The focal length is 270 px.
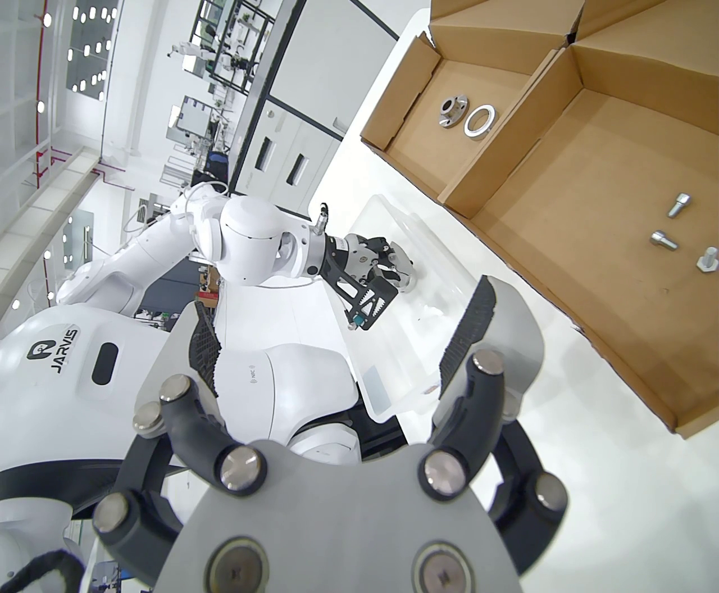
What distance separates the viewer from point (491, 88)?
0.401m

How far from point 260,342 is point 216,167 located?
2.149 meters

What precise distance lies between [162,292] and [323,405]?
13.978 feet

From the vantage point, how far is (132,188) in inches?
221.11

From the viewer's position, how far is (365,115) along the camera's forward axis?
0.695 m

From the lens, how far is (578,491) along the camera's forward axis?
0.764 ft

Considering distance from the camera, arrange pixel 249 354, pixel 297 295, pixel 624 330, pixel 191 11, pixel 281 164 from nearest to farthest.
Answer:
pixel 624 330
pixel 249 354
pixel 281 164
pixel 297 295
pixel 191 11

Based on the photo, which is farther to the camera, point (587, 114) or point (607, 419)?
point (587, 114)

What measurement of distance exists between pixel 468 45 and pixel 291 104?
2.079 feet

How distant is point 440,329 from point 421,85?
490 mm

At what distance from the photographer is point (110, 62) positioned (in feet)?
13.437

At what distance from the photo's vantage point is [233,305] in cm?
431.7

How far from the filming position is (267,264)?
355 millimetres

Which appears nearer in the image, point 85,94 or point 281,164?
point 281,164

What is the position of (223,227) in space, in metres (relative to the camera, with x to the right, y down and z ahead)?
(-0.142, -0.070, 0.320)

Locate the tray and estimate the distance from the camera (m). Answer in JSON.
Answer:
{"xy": [392, 359], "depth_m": 0.470}

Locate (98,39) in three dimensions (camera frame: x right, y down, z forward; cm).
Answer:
(-394.4, -402.6, 391.2)

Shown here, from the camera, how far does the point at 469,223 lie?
1.174ft
